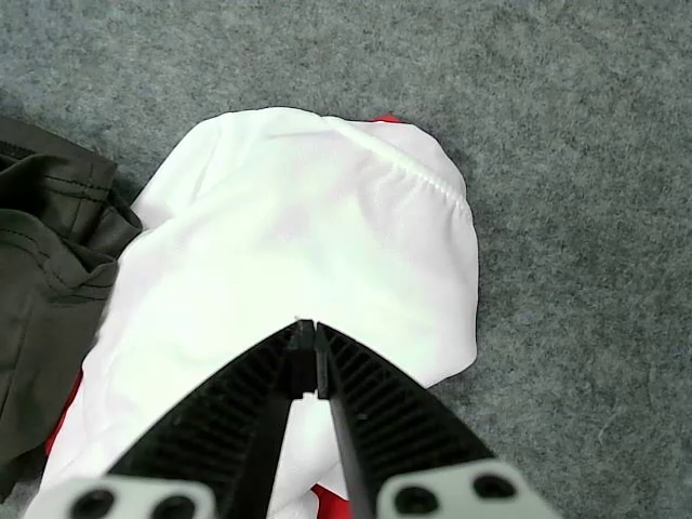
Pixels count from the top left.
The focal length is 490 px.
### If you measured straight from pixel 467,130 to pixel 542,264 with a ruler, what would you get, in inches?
Close to 3.0 inches.

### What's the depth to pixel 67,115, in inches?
I'd estimate 10.2 inches.

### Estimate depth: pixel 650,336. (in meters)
Maybe 0.239 meters.

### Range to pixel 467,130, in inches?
9.6 inches or so.

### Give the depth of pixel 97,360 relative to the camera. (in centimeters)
It's 22.8 centimeters away.

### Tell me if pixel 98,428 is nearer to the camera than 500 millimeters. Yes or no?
yes

